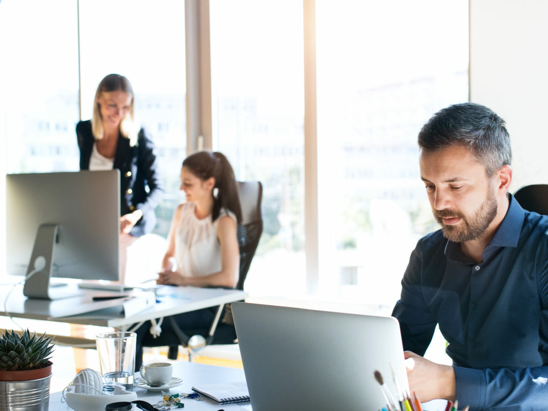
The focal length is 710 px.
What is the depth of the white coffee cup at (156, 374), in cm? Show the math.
Edges: (140, 372), (172, 372)
Physical span ~ 7.0 cm
Span in the image = 172 - 140 = 32 px
Depth = focal length * physical span / span in the image = 710 * 7.0 / 32 = 155.3 cm
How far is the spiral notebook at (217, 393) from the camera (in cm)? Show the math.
Edges: (193, 390), (247, 387)
Physical span ~ 11.3 cm
Span in the image = sqrt((247 - 193)**2 + (390 - 387)**2) = 54 px
Depth = focal length * physical span / span in the image = 710 * 11.3 / 54 = 148.6 cm
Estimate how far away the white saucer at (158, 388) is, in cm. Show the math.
Edges: (133, 384), (182, 383)
Physical span ~ 10.6 cm
Span in the image = sqrt((182 - 133)**2 + (384 - 383)**2) = 49 px
Depth = focal length * physical span / span in the image = 710 * 10.6 / 49 = 153.6 cm
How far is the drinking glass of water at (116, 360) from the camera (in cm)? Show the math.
Edges: (126, 331), (126, 390)
Physical span ~ 11.8 cm
Span in the image = 390 - 331 = 59 px
Depth = focal length * physical span / span in the image = 710 * 11.8 / 59 = 142.0 cm
